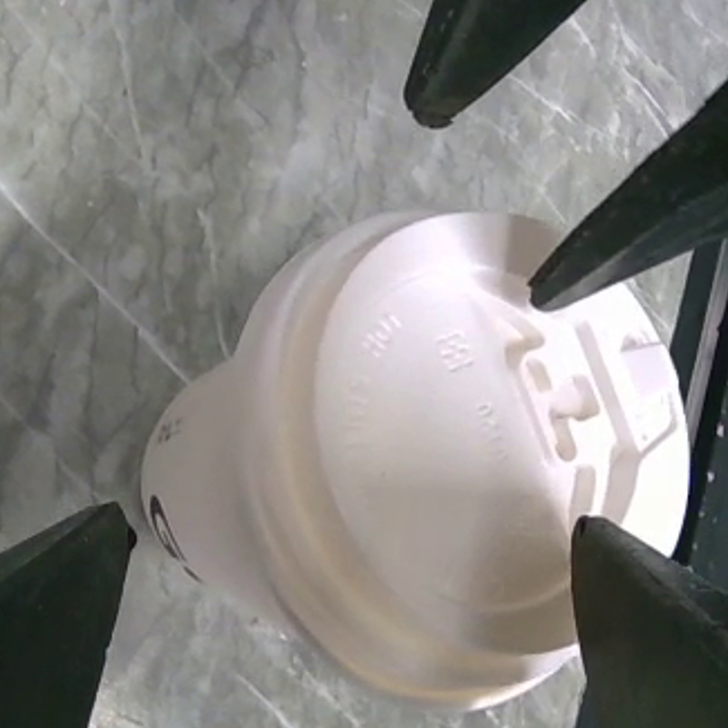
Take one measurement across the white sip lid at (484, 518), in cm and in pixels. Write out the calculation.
Actual size ≈ 8.5 cm
Edges: (482, 704), (489, 216)
Size in pixels = √((489 − 482)² + (704 − 216)²) = 488 px
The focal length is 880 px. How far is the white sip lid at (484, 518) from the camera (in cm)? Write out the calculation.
Depth = focal length × actual size ÷ size in pixels = 880 × 8.5 ÷ 488 = 15.3 cm
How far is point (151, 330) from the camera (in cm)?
24.6
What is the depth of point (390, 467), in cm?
13.8
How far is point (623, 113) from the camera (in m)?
0.354
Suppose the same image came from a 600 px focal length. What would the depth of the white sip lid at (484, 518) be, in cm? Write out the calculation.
Depth = focal length × actual size ÷ size in pixels = 600 × 8.5 ÷ 488 = 10.5 cm
